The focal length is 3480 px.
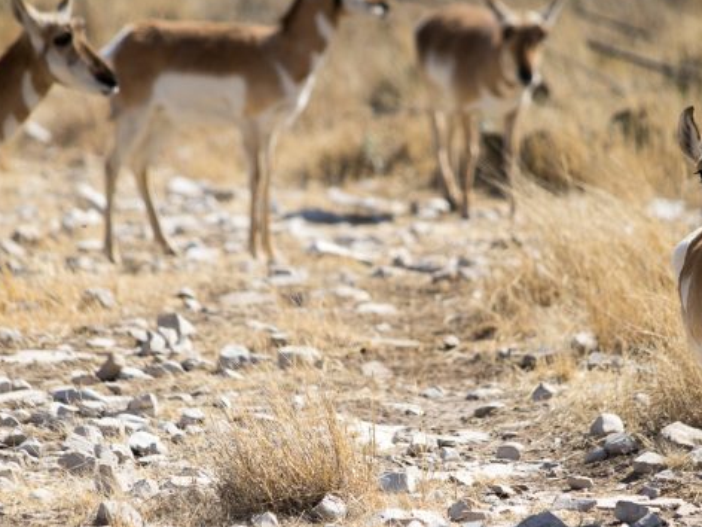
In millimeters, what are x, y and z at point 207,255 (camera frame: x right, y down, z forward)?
(-967, -55, 23482)

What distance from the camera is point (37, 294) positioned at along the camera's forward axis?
795 inches

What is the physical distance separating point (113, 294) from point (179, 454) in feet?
17.6

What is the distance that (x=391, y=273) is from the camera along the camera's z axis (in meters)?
22.7

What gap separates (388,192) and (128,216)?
299 centimetres

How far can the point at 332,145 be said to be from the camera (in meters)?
29.7

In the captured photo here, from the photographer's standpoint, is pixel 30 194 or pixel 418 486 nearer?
pixel 418 486

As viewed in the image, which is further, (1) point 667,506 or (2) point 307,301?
(2) point 307,301

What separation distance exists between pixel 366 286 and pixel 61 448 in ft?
22.9

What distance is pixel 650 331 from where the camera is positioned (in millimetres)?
17687

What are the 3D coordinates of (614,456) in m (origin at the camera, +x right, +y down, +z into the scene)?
(1.17, 0.86, 15.45)

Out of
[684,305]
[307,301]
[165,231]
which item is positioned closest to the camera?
[684,305]

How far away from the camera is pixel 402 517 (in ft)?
45.3

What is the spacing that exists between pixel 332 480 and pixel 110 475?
942mm

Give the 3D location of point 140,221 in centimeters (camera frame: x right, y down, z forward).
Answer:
(-155, -31, 2576)

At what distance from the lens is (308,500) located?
46.1 feet

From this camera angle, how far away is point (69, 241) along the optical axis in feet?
78.1

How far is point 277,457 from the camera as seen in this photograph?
1406 centimetres

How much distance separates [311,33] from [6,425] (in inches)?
360

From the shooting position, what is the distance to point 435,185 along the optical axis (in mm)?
28507

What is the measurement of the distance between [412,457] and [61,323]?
14.5ft

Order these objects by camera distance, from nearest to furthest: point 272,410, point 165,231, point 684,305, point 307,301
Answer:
point 684,305, point 272,410, point 307,301, point 165,231

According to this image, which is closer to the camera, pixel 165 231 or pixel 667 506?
pixel 667 506
